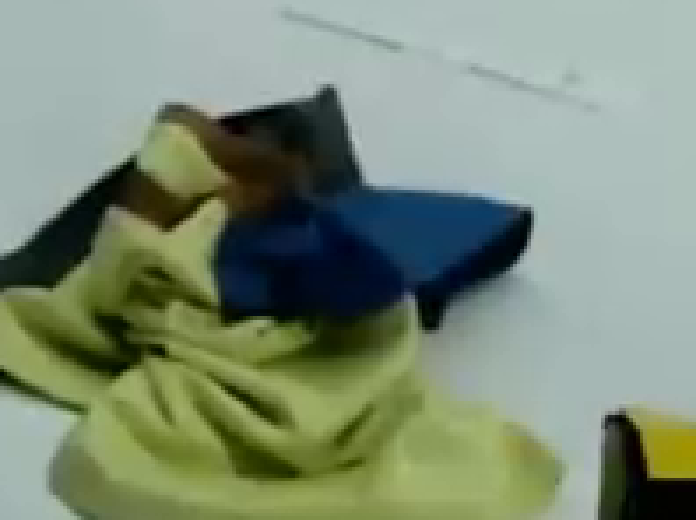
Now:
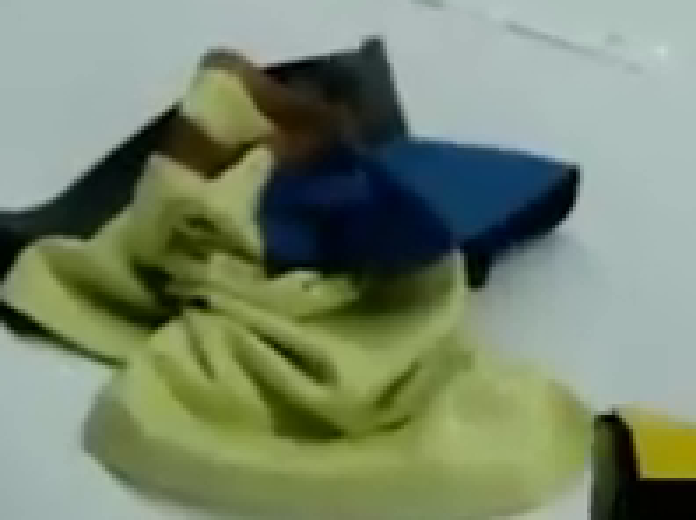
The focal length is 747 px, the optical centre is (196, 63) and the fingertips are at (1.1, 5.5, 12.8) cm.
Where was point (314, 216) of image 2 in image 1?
[268, 265]
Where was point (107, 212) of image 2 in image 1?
[68, 262]
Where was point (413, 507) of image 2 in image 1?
out of view
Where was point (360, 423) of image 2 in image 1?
[316, 463]
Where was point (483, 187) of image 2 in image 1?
[436, 233]
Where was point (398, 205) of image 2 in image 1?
[352, 253]
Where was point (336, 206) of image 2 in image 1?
[290, 256]
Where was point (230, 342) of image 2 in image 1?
[188, 388]
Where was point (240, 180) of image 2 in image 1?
[195, 232]
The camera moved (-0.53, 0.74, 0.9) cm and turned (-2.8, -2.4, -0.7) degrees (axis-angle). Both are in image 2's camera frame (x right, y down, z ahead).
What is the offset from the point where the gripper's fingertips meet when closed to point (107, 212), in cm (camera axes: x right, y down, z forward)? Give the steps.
Same point in image 1: (68, 262)
Lens distortion: small
With the camera's turn undone = (68, 262) rotated by (2.8, 2.4, 0.7) degrees = (99, 221)
Parallax in y = 221 − 212 = 9 px, too small to triangulate
Depth ≈ 34.9 cm
Right of the camera = (x − centre x) × depth / focal length = (107 − 196) × 34.9 / 747 = -4.2 cm
Down from the camera = (y − centre y) × depth / focal length = (212 − 63) × 34.9 / 747 = 7.0 cm
From the fingertips = (right, down, depth) − fingertips = (-4.2, 7.0, 34.9) − (1.1, 5.5, 12.8) = (-5.3, 1.5, 22.1) cm
Would closing now pinch that exact spot? no
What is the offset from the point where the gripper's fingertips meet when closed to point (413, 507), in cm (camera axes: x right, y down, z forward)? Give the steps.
Same point in image 1: out of view, so can't triangulate
Depth ≈ 20.5 cm
Right of the camera ≈ 7.0 cm
Down from the camera ≈ 14.5 cm
From the fingertips = (right, down, depth) − fingertips = (7.0, 14.5, 20.5) − (1.1, 5.5, 12.8) = (5.9, 9.0, 7.7) cm
Would closing now pinch that exact spot? no
